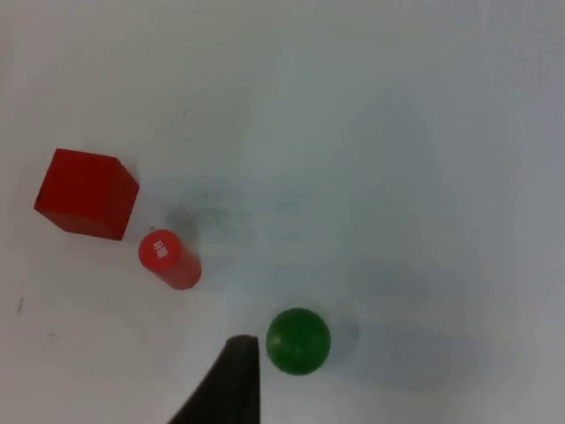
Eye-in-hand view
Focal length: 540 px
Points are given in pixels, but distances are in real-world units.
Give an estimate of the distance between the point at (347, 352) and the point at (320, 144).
Roughly 17.1 cm in a straight line.
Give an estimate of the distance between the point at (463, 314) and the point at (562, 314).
Roughly 6.8 cm in a straight line.
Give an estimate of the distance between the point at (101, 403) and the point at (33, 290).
Roughly 10.4 cm in a straight line.
